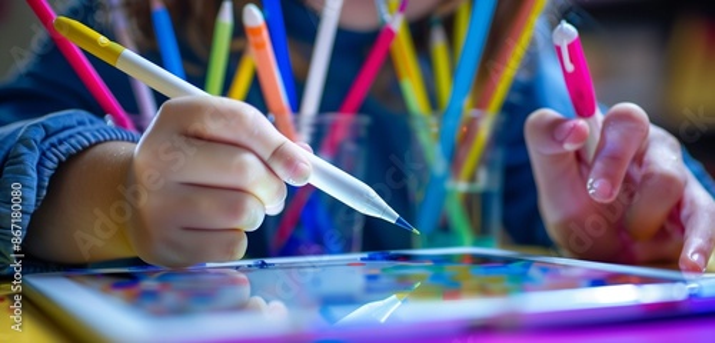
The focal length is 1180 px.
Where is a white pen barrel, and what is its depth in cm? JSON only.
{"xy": [349, 190], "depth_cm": 44.7}
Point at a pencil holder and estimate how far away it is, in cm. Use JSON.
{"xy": [316, 206], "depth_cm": 56.7}
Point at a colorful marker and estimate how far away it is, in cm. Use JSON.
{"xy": [578, 82], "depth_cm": 52.3}
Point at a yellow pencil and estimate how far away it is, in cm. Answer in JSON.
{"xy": [441, 63], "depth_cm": 67.6}
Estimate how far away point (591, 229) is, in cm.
56.6
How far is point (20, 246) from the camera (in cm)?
49.8
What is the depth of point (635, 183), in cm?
56.1
